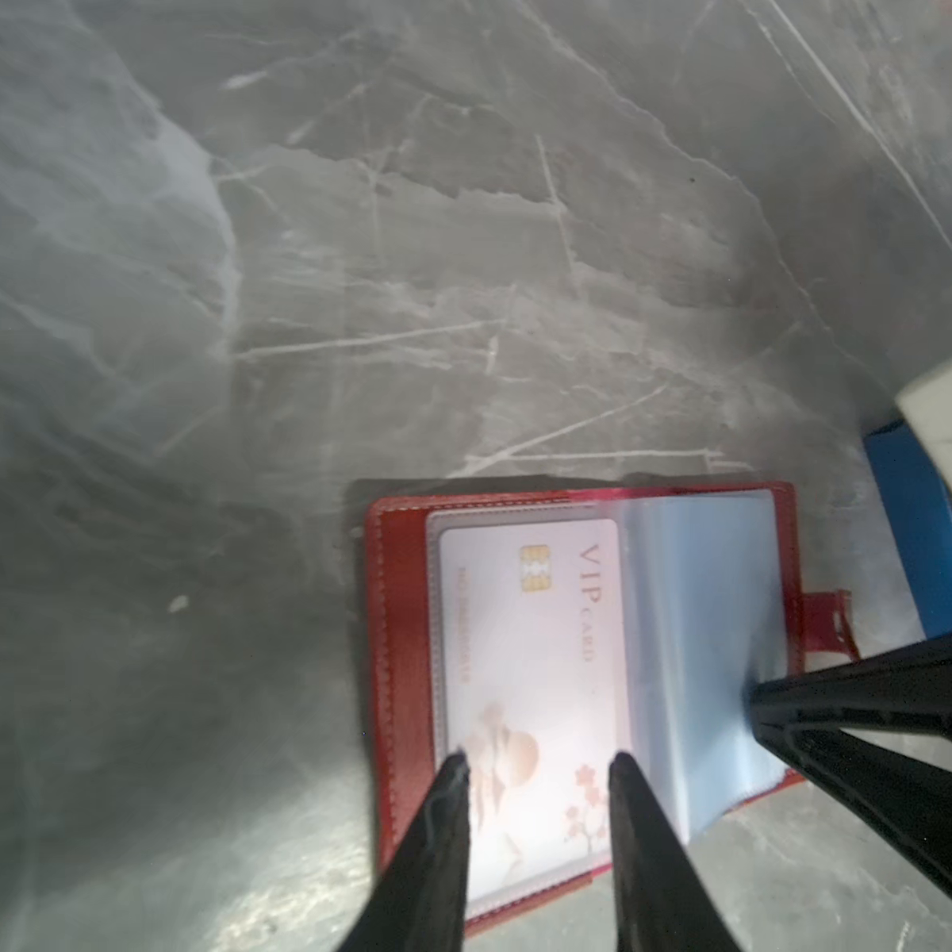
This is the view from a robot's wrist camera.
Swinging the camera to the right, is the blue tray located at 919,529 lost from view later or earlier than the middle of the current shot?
later

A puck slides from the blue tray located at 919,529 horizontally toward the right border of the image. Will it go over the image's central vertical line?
no

